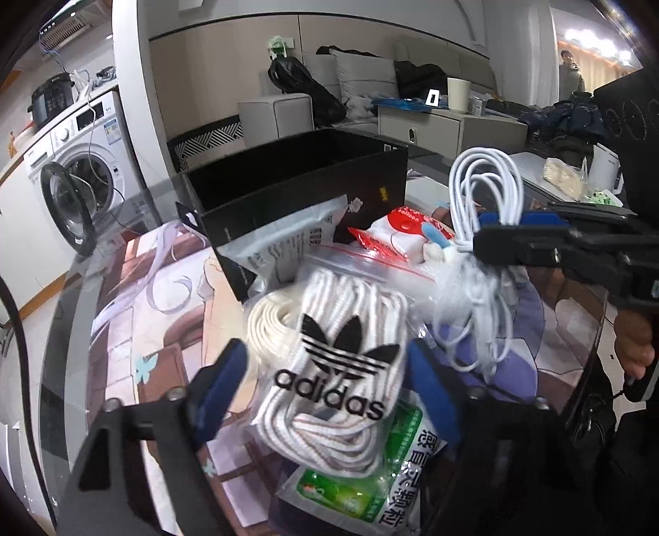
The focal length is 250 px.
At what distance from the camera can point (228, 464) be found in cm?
9.7

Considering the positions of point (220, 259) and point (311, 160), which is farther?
point (311, 160)

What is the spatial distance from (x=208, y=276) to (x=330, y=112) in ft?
3.646

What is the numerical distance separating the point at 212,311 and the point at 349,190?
13.5cm

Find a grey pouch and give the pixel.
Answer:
(284, 243)

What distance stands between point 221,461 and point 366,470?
0.251 feet

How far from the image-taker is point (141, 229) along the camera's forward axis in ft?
0.960

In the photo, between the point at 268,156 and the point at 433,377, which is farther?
the point at 268,156

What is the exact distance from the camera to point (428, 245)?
16.9 centimetres

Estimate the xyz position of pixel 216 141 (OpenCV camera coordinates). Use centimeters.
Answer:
(-75.9, -90.8, 144.4)

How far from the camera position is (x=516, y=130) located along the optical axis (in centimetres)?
78.8

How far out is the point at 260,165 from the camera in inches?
9.40

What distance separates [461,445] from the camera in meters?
0.053

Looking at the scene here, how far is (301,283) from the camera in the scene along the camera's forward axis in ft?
0.471

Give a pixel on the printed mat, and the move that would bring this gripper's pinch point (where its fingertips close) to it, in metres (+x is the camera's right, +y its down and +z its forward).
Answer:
(157, 313), offset (-0.143, -0.001, 0.045)

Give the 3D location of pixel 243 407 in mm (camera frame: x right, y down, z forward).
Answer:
(-47, 75, 122)

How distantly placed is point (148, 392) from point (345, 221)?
0.628ft

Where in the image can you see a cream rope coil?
(272, 326)

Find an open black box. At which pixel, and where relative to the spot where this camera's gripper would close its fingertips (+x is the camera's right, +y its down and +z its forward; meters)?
(297, 182), offset (-0.019, -0.092, 0.018)

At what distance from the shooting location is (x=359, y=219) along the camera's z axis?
0.198 m

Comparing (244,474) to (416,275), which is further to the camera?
(416,275)

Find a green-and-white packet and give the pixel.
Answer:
[371, 495]
